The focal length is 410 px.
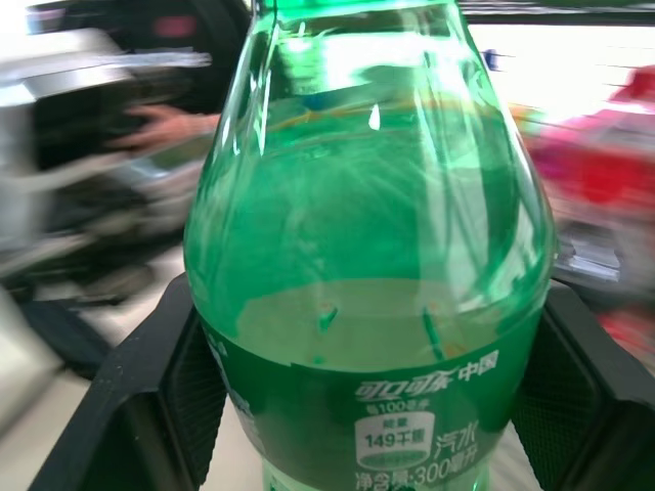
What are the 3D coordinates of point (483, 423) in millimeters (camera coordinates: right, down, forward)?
(25, 28, 64)

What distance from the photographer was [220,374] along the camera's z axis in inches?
2.75

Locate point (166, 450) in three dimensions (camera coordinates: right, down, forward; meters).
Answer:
(-0.024, 0.032, 0.062)

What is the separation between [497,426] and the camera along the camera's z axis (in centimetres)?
6.8

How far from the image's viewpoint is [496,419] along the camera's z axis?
66 millimetres

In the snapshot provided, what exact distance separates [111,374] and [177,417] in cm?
1.2

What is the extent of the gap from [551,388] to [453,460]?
2.0 centimetres

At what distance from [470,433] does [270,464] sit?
3.6cm

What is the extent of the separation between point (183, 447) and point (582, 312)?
70 mm

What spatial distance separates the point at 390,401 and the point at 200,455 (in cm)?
3.4

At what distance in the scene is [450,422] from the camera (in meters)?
0.059

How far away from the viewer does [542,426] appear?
0.069 m

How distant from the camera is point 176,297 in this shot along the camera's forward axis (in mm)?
72

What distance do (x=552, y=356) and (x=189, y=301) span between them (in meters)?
0.062

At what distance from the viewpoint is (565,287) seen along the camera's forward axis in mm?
74

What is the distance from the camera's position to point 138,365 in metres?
0.060

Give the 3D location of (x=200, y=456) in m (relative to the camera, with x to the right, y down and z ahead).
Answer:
(-0.021, 0.035, 0.066)

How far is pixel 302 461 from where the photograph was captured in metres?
0.064
